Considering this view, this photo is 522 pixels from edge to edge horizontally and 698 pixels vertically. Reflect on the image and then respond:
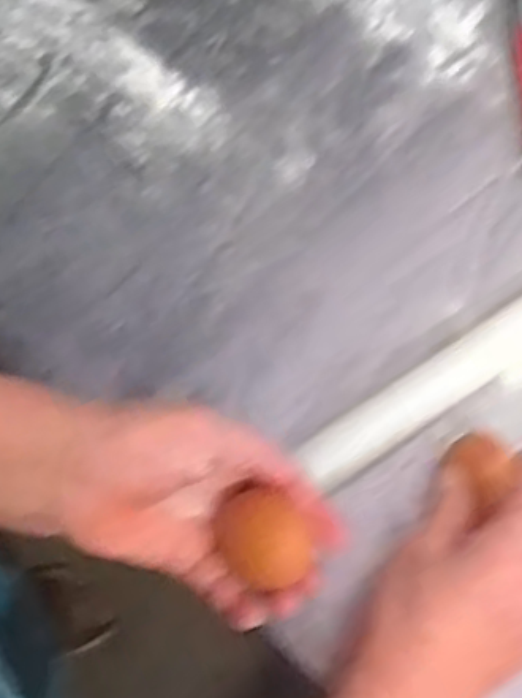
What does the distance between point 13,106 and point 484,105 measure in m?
0.35

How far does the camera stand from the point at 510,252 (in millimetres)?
595

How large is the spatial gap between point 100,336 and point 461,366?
22.7 centimetres

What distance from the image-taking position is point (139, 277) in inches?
22.85

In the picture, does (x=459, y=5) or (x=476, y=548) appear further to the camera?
(x=459, y=5)

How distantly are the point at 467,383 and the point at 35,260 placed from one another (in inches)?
11.25

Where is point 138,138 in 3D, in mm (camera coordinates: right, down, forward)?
(-88, -152, 617)

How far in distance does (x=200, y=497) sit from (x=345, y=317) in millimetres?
188

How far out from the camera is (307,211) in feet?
2.00

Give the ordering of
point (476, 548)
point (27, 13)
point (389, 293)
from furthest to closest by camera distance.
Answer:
1. point (27, 13)
2. point (389, 293)
3. point (476, 548)

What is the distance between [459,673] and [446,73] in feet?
1.38

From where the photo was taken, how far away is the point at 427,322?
578mm

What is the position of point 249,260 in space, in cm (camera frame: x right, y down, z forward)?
(-0.8, -6.1, 59.3)

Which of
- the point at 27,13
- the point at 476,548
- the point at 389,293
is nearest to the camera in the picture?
the point at 476,548

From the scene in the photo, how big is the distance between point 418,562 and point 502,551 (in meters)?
0.04

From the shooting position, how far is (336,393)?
1.839 ft

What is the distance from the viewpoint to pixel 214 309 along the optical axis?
578 millimetres

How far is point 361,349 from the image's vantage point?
22.50 inches

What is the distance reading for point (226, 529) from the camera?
0.43m

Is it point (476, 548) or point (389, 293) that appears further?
point (389, 293)

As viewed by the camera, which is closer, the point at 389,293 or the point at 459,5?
the point at 389,293

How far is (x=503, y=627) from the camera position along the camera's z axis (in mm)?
408

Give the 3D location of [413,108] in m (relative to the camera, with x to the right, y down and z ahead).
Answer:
(0.114, -0.179, 0.635)
